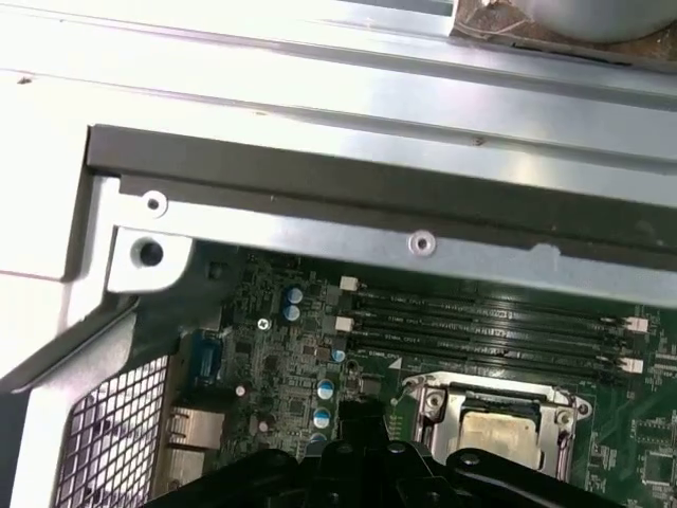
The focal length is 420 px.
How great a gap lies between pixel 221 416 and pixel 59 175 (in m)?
0.147

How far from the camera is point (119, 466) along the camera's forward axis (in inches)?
6.01

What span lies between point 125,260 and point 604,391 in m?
0.246

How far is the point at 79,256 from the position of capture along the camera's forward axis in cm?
7.9

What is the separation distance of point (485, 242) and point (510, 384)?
0.174 metres

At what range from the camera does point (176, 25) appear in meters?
0.252

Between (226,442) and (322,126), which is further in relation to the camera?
(322,126)

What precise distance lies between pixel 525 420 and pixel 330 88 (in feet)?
0.709

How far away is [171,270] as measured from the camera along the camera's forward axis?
79mm

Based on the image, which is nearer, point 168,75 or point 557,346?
point 557,346

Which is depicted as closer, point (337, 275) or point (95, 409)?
point (95, 409)

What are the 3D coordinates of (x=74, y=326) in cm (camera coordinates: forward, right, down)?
(8.0, -5.0, 1.3)

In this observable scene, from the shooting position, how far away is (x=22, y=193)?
7.7 centimetres

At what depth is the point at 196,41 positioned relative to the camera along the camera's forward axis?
0.829 feet

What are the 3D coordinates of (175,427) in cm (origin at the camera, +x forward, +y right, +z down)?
(19.3, -7.4, 7.8)

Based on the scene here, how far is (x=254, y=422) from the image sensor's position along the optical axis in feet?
0.721

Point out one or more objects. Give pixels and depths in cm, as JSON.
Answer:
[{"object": "vent grille", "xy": [105, 435], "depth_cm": 14.0}, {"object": "cpu", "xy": [497, 433], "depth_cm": 21.5}]

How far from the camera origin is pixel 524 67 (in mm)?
256
